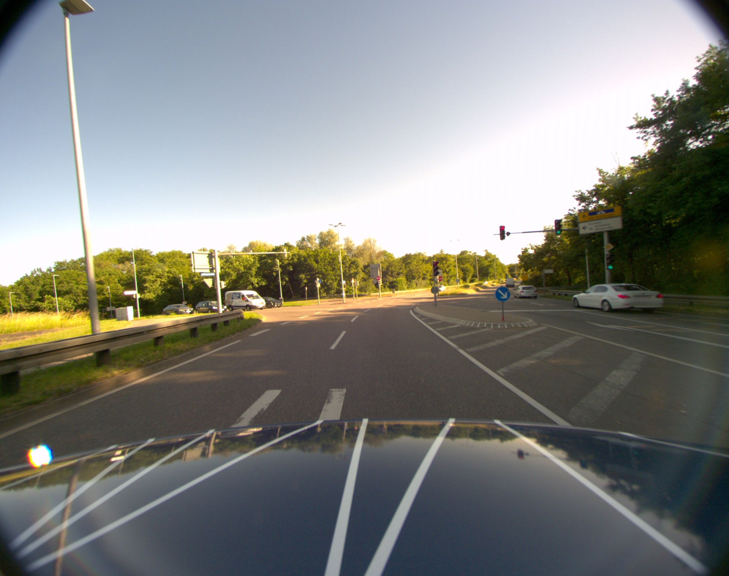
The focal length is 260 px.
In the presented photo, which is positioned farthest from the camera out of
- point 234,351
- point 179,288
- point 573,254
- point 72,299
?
point 72,299

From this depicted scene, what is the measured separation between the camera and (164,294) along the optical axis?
62218 mm

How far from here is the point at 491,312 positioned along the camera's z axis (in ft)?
51.2

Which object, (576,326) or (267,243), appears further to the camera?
(267,243)

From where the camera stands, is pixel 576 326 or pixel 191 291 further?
pixel 191 291

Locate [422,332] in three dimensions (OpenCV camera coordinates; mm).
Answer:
(2185, 1590, 9868)

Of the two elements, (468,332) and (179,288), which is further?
(179,288)

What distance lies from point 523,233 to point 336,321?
1638cm

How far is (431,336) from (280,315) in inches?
488

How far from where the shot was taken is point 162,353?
6347mm

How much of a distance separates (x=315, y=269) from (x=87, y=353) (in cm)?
5503

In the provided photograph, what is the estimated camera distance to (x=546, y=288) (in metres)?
38.0

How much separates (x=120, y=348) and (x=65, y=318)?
63.3 ft

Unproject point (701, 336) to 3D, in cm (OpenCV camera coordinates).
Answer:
(994, 135, 757)

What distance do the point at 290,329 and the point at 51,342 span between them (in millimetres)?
8732

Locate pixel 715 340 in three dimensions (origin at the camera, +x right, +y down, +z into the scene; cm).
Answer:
(965, 136, 708)

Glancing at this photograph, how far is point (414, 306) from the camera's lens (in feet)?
76.5

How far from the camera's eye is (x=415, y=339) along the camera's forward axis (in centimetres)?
849

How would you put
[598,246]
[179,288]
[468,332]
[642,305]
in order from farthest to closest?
[179,288], [598,246], [642,305], [468,332]

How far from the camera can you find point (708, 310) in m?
11.6

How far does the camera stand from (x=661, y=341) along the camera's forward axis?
23.2 feet

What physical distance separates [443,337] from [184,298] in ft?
270

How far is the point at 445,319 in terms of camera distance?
1216 centimetres
